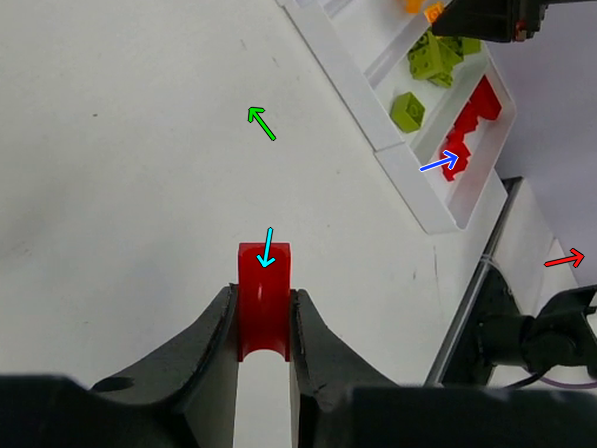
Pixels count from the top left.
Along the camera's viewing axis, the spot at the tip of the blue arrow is 59.3 cm out.
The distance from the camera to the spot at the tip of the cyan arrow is 13.8 cm.
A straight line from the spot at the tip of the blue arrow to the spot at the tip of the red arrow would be 36.1 cm long.
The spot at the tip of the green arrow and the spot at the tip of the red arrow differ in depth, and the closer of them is the spot at the tip of the green arrow.
